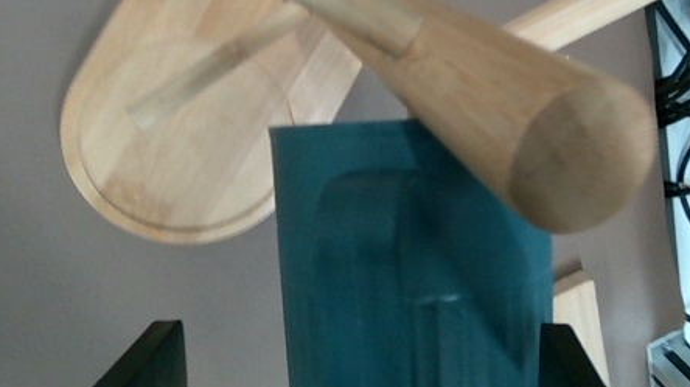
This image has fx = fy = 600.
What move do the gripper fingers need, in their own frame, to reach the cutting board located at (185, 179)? 11.8 centimeters left, 1.6 centimeters up and 19.6 centimeters forward in the gripper frame.
